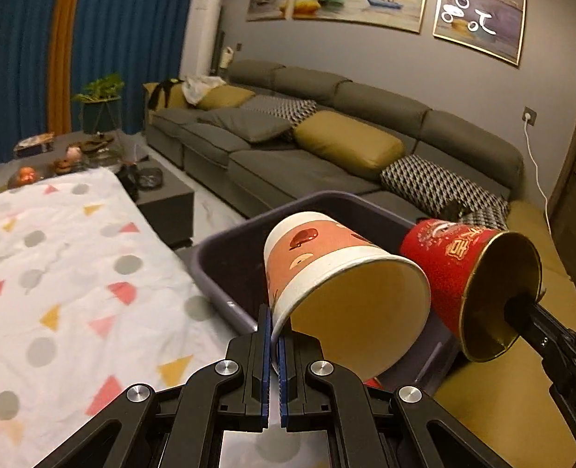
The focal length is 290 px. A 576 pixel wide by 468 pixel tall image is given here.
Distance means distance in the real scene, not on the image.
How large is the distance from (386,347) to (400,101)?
1785 mm

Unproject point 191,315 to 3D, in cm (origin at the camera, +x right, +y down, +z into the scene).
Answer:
(-8.6, 7.2, 23.6)

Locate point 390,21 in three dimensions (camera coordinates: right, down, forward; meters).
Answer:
(0.751, -1.520, 1.494)

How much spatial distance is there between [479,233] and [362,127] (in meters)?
1.61

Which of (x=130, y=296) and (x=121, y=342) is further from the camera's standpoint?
(x=130, y=296)

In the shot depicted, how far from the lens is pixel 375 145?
145.8 centimetres

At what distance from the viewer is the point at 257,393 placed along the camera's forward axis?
0.07 m

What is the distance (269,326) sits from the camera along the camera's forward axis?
0.10 metres

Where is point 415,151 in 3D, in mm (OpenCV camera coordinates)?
(775, -504, 1552)

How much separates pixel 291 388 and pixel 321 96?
82.11 inches

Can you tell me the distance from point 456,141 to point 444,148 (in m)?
0.09

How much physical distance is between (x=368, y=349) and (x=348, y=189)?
1.24m

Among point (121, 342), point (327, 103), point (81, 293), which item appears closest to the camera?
point (121, 342)

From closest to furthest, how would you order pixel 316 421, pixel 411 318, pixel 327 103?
pixel 316 421, pixel 411 318, pixel 327 103

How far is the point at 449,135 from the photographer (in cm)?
135.8

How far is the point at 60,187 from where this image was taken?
1.191 feet

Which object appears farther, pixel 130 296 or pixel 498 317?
pixel 130 296

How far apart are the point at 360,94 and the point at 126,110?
2467 mm

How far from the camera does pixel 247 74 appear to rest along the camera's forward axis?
91.69 inches

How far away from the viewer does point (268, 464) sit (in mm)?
140

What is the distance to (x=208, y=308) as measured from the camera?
0.25 meters

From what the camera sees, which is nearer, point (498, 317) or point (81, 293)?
point (498, 317)

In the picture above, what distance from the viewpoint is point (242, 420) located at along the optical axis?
0.06m
